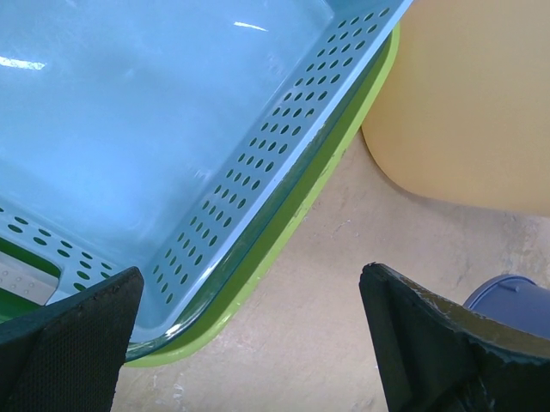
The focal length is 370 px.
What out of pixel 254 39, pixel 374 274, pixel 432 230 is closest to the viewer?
pixel 374 274

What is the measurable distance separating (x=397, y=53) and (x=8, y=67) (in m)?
0.283

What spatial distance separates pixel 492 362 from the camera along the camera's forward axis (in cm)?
6.3

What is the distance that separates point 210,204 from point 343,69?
0.131 m

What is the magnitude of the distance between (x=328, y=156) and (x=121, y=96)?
156 millimetres

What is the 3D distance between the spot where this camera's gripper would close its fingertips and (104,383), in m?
0.064

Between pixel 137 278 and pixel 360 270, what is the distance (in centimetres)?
31.0

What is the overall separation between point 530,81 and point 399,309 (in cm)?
19.3

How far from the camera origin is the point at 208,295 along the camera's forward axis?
8.99 inches

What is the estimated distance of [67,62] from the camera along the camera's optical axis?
9.54 inches

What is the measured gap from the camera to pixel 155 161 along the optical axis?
275mm

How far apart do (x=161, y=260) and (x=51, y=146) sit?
10.6cm

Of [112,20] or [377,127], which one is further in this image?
[377,127]

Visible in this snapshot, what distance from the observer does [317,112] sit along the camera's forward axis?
236mm

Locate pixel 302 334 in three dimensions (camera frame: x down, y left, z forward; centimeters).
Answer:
(13.5, -2.8, 38.5)

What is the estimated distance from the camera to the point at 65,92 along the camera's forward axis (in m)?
0.244

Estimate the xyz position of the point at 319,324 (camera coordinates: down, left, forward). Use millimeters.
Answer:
(127, -47, 393)

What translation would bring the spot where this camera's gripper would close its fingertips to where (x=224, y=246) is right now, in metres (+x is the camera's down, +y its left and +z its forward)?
(-0.002, 0.023, 0.074)

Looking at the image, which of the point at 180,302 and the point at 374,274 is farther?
the point at 180,302

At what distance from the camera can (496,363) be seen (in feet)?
0.204

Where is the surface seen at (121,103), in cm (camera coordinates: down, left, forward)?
(-7.2, 10.8, 26.0)

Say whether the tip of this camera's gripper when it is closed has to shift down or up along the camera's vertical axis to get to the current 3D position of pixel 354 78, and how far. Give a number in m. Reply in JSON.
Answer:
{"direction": "up", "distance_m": 0.108}

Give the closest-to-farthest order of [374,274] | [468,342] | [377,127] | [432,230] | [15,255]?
[468,342] < [374,274] < [15,255] < [377,127] < [432,230]

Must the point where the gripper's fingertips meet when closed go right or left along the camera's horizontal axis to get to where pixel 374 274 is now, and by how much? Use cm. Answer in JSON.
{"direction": "right", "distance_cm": 4.3}

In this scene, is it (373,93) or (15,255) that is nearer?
(15,255)

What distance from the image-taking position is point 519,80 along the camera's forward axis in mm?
226

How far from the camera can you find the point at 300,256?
37.5cm
